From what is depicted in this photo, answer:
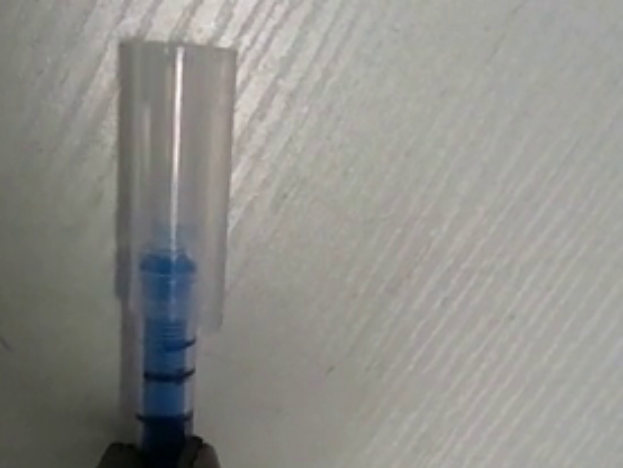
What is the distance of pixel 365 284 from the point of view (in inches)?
5.92

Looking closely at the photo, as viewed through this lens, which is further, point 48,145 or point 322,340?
point 322,340

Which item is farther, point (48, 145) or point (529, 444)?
point (529, 444)

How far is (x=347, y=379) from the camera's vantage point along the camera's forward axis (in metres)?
0.153

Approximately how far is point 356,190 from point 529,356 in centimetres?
4.7

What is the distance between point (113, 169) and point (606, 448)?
110 mm

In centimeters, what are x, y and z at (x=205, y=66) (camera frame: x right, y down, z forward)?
(-1.6, -2.4, 13.4)

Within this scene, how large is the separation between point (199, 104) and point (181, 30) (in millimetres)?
11

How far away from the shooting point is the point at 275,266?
0.144m

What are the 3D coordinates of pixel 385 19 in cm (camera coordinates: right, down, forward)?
(1.1, -3.2, 14.1)

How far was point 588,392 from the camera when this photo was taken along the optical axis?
17.1cm

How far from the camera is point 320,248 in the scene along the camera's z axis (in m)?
0.146

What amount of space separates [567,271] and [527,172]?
21mm

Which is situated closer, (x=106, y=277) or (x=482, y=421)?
(x=106, y=277)

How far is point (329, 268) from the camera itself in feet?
0.484

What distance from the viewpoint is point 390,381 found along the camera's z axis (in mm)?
156

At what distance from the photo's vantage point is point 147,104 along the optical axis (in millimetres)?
132

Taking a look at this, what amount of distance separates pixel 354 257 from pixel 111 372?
0.044 m

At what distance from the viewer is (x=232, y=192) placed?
0.139 metres

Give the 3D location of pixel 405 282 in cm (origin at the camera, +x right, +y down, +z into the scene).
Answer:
(1.6, 0.8, 15.3)
